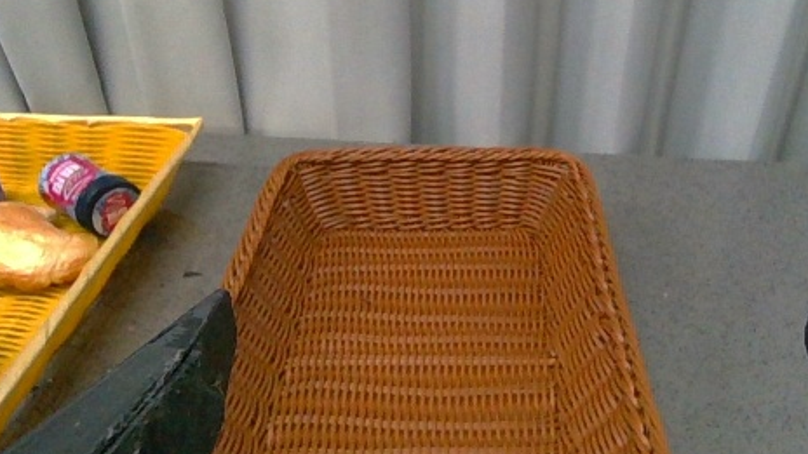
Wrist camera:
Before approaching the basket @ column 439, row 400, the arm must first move 15 millimeters left and 264 millimeters down.
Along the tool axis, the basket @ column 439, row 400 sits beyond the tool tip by 207 millimeters.
